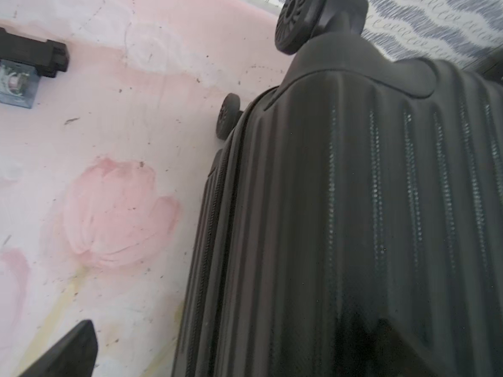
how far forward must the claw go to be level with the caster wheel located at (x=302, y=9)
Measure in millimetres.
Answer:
around 123mm
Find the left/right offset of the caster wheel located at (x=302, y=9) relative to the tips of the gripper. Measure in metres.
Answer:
right: 0.037m
